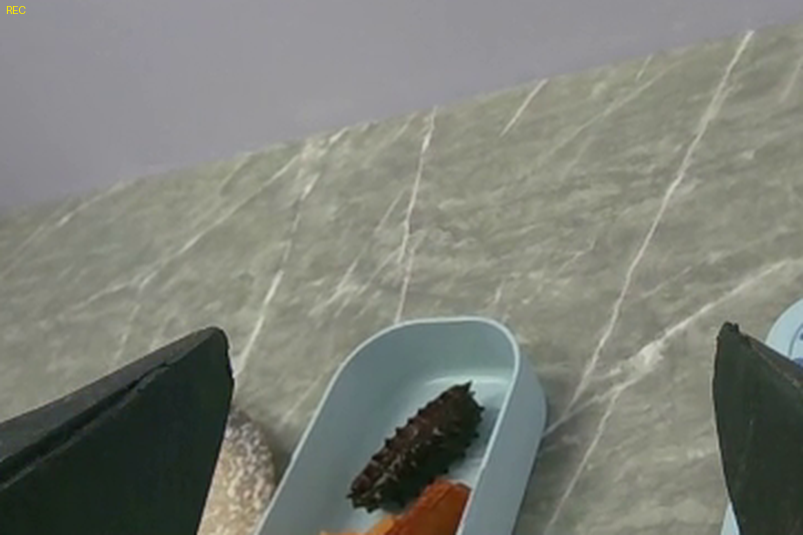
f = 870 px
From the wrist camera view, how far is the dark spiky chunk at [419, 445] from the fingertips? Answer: 9.8 inches
